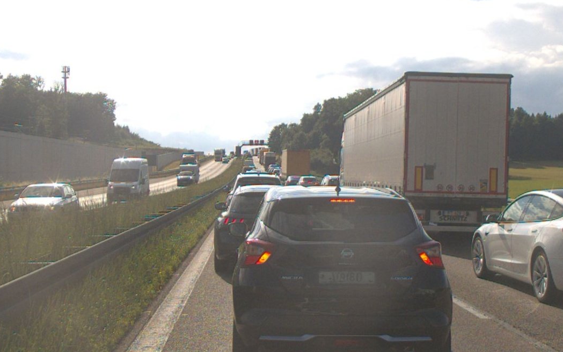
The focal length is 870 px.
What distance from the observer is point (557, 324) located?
367 inches

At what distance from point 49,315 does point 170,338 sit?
2008 millimetres

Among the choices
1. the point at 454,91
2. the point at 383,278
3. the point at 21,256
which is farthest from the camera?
the point at 454,91

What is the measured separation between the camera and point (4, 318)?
6300 mm

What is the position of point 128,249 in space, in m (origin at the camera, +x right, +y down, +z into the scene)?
(-2.31, 1.06, 13.10)

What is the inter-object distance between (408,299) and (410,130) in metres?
14.8

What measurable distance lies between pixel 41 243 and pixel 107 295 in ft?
3.09

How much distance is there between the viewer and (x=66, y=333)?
7346mm

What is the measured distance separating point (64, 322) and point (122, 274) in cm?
341

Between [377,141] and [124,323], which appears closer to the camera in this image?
[124,323]

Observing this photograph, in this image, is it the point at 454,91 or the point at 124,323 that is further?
the point at 454,91

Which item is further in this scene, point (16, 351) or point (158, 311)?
point (158, 311)

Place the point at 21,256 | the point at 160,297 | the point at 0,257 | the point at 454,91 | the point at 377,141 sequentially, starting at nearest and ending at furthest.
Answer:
the point at 21,256, the point at 0,257, the point at 160,297, the point at 454,91, the point at 377,141

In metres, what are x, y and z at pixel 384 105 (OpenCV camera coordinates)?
(2.89, -1.88, 24.42)

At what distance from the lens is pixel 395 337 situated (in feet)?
20.8

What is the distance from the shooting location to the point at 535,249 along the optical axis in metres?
11.7

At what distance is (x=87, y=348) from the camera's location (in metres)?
7.39

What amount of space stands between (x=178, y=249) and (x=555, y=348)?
9.93m

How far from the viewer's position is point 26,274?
7330 mm

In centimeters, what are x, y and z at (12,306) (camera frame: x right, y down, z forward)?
(-207, 95, 662)

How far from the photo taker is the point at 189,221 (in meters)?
23.9

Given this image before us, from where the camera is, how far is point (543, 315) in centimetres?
1016

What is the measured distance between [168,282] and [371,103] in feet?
51.0
